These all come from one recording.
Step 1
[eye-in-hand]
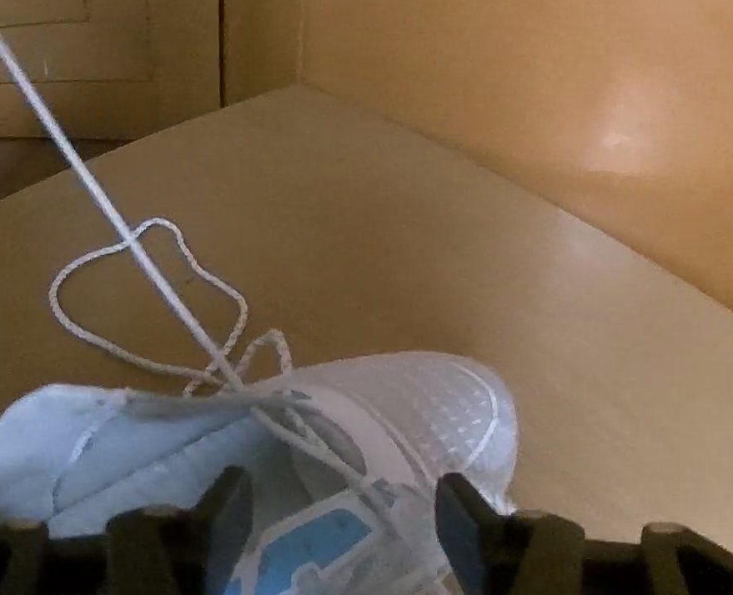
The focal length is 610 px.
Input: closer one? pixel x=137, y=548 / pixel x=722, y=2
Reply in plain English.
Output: The closer one is pixel x=137, y=548.
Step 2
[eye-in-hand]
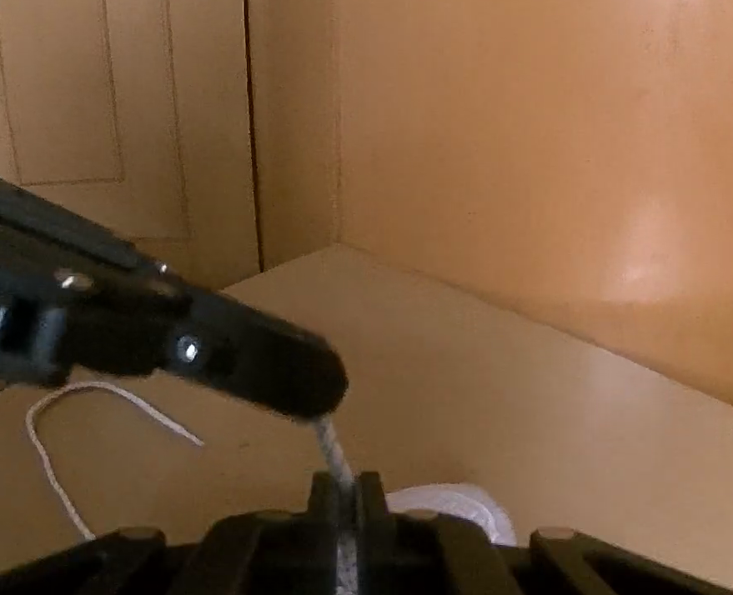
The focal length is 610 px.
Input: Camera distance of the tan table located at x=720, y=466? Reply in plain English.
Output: About 39.2 centimetres.
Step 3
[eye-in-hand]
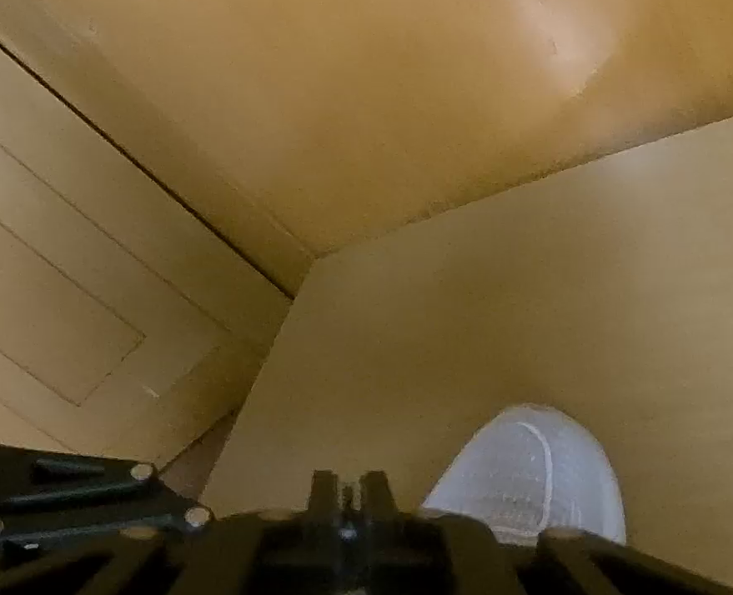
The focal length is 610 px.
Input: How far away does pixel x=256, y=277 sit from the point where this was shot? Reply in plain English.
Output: Estimated at 108.5 centimetres.
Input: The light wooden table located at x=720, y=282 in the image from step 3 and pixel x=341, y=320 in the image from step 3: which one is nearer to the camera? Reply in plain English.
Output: The light wooden table located at x=720, y=282 in the image from step 3, by the look of it.
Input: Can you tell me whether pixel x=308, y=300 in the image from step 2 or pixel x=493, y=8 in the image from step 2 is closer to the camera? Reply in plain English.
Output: Pixel x=493, y=8 in the image from step 2 is the nearer one.
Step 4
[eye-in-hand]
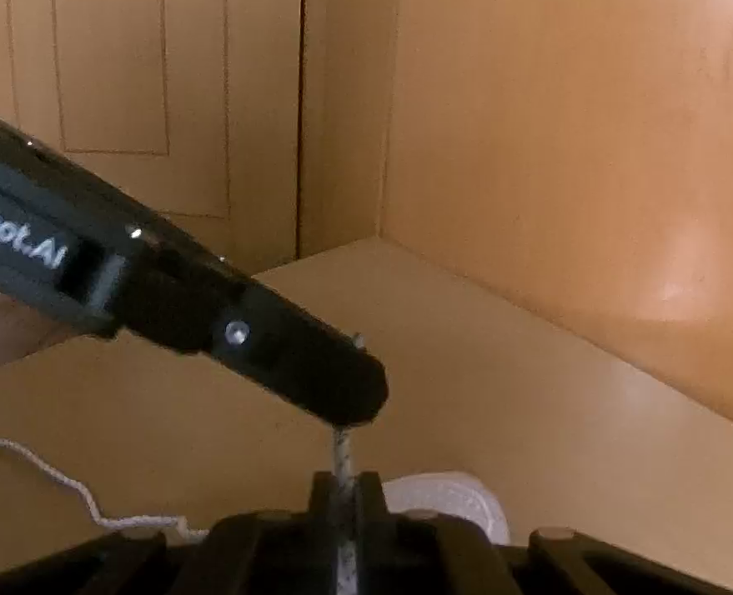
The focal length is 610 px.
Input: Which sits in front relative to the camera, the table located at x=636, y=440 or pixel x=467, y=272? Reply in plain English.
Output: Closer: the table located at x=636, y=440
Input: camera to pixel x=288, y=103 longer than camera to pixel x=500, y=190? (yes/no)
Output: Yes
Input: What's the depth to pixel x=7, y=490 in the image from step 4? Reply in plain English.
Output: 32.3 centimetres from the camera.
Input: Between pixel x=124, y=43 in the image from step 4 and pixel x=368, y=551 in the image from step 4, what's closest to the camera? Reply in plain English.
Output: Pixel x=368, y=551 in the image from step 4 is closest.
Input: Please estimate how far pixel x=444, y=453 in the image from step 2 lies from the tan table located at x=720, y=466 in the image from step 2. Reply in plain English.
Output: It's about 20.7 centimetres.
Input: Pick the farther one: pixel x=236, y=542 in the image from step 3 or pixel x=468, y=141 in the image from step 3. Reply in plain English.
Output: Pixel x=468, y=141 in the image from step 3 is the more distant one.
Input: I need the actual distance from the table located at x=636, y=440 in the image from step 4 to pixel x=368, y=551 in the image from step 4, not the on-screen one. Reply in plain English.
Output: It's about 40.0 centimetres.
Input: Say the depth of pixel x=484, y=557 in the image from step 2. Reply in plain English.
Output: The depth is 8.0 centimetres.
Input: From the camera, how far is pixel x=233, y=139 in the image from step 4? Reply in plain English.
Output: Roughly 104.6 centimetres from the viewpoint.
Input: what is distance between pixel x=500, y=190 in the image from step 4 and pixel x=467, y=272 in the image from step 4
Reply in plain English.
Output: I get 9.9 centimetres.
